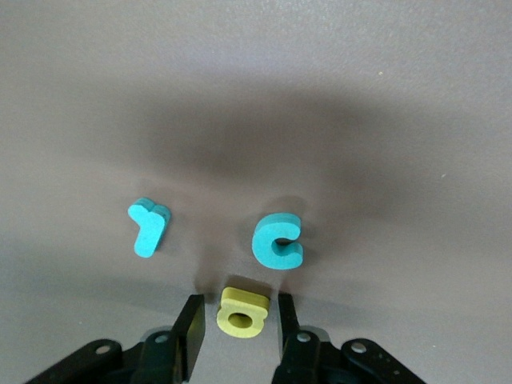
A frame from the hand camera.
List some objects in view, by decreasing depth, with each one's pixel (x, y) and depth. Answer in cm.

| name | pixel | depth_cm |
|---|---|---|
| blue foam letter | [152, 219] | 13.2 |
| blue foam letter | [275, 226] | 12.9 |

